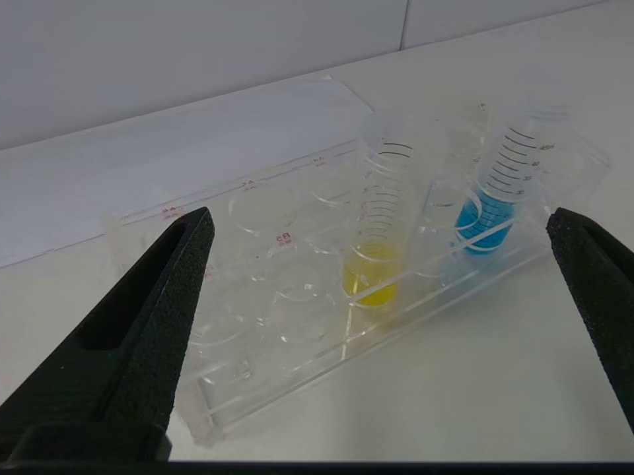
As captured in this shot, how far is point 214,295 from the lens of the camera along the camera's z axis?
0.792 ft

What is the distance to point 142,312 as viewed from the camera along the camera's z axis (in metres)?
0.084

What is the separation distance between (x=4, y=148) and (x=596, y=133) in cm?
47.1

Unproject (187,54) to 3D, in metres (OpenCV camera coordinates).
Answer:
(-0.100, -0.143, 0.336)

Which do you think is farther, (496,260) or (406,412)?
(496,260)

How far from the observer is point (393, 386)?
21.3 centimetres

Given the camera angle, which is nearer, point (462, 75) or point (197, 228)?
point (197, 228)

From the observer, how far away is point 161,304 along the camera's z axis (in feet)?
0.288

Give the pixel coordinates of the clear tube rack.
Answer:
[298,369]

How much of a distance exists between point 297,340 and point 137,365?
153 mm

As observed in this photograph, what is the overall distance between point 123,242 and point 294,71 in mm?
225

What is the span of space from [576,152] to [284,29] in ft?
0.868

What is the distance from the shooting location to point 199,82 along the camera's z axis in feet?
1.172

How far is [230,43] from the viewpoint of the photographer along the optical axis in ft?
1.133

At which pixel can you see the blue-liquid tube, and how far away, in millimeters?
(493, 197), 197 millimeters

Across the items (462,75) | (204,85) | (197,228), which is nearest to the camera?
(197,228)

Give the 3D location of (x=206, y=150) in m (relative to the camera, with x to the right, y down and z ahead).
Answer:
(-0.080, -0.064, 0.318)

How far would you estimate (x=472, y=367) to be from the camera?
0.720 ft

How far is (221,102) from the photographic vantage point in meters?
0.358
